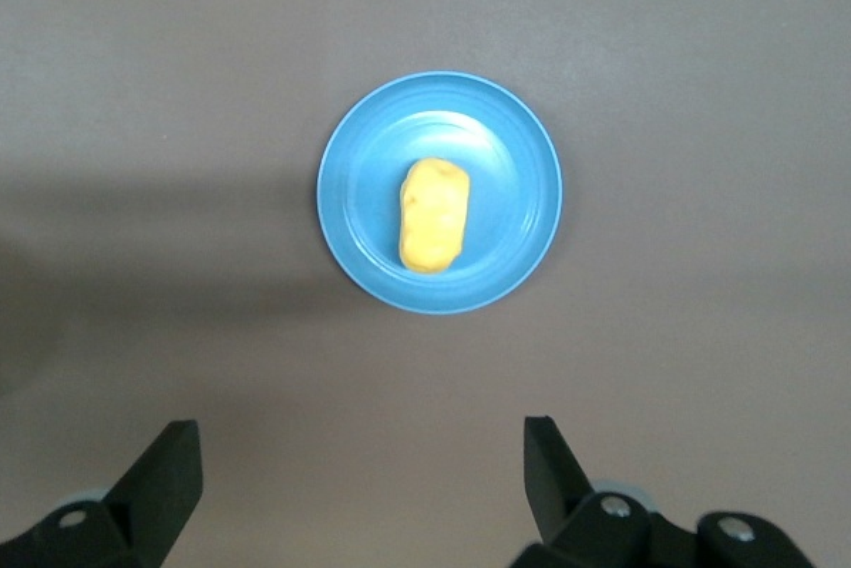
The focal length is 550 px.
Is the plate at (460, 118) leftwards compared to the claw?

no

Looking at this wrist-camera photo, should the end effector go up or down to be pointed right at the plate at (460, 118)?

Go up.

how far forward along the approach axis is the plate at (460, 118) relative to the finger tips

I'd say 29.8 cm.

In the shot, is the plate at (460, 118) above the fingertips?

Yes.

